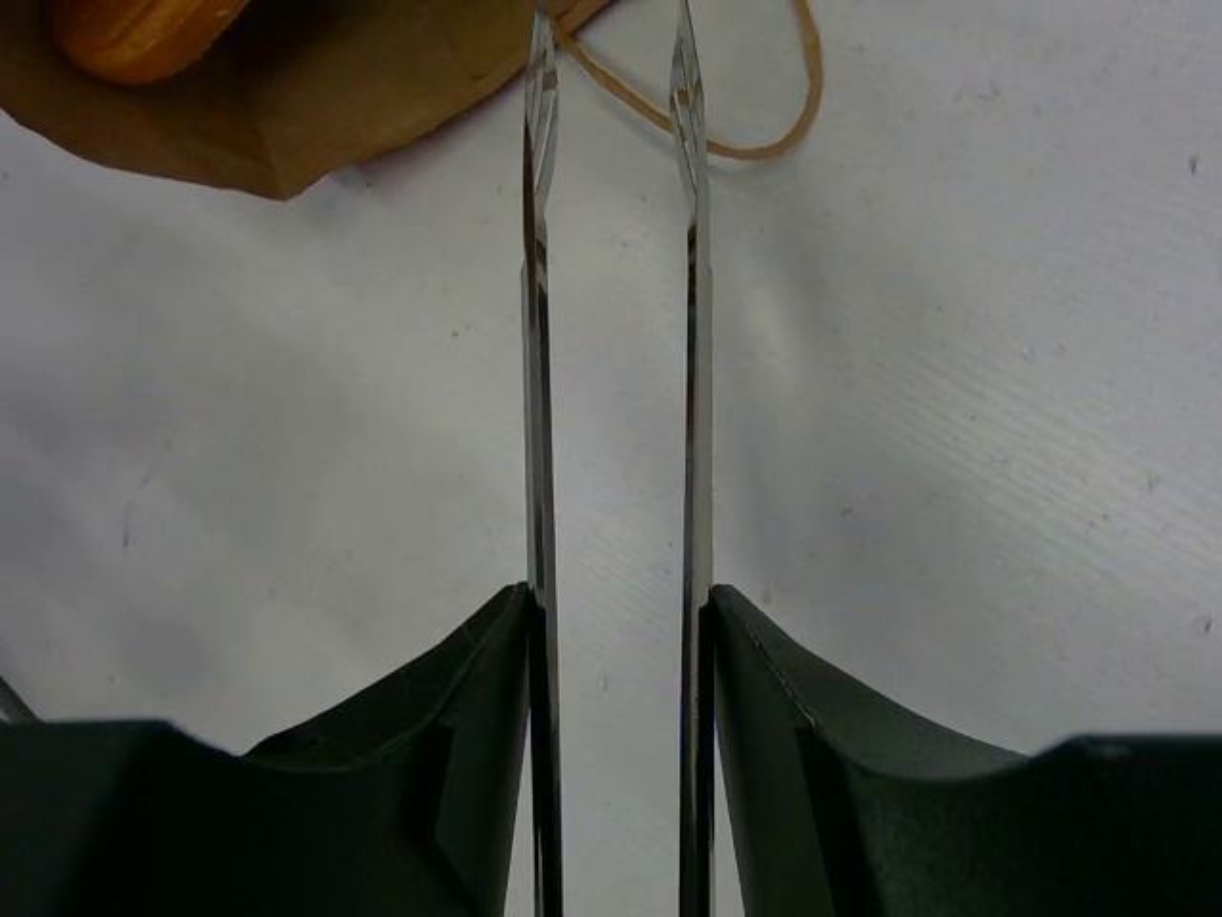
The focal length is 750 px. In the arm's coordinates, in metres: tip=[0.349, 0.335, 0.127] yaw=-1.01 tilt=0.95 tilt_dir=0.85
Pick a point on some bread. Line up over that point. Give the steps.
Bread: pixel (134, 42)
Where the gripper would land: (746, 527)
Error right in the picture ≈ -0.173 m
Error up in the picture ≈ 0.155 m
Picture right, in the arm's axes = (cos(yaw), sin(yaw)) = (cos(-1.01), sin(-1.01)) = (0.532, -0.847)
Picture up, in the arm's axes = (-sin(yaw), cos(yaw)) = (0.847, 0.532)
Move = error right × picture right + error up × picture up = -0.173 × (0.532, -0.847) + 0.155 × (0.847, 0.532) = (0.039, 0.229) m
Goal = tip + move = (0.349, 0.335) + (0.039, 0.229) = (0.388, 0.564) m
Length of the move = √(0.039² + 0.229²) = 0.232 m
Lined up before moving (within 0.02 m)? 0.232 ≥ 0.02, so no
